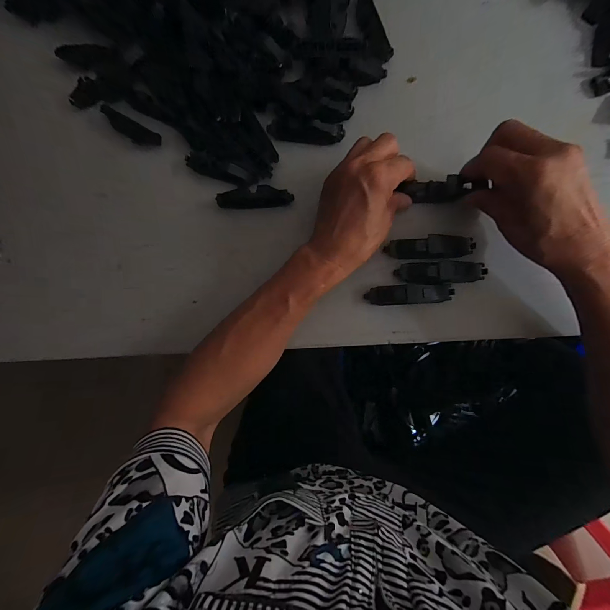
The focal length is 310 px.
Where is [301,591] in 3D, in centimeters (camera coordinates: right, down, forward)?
(-0.2, 17.7, 18.9)

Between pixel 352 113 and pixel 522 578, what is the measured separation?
1.404 ft

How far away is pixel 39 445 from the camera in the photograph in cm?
36.3

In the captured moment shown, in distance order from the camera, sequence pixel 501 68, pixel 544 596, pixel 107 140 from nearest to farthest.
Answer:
1. pixel 544 596
2. pixel 501 68
3. pixel 107 140

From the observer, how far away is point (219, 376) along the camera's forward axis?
27.2cm

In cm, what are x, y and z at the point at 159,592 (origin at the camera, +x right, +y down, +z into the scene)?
(-8.1, 16.0, 17.0)

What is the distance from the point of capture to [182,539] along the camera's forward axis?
0.204 meters

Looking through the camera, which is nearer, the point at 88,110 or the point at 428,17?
the point at 428,17

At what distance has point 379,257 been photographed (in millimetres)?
309

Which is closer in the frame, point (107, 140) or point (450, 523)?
point (450, 523)

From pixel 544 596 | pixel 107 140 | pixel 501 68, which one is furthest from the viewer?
pixel 107 140

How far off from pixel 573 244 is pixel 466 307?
10.3cm

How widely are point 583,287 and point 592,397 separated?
0.103 m

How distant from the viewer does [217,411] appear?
292mm

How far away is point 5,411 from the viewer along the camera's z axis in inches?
11.99

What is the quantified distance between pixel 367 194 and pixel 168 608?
0.286 m

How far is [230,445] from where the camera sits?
0.500m

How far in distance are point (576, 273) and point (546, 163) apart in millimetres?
83

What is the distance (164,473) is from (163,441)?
0.030 m

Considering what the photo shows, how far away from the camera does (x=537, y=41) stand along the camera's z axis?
0.292m

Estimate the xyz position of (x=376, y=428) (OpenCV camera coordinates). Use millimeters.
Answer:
(135, 231, 572)

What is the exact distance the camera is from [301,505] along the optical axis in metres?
0.241

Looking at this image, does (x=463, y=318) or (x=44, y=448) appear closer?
(x=463, y=318)
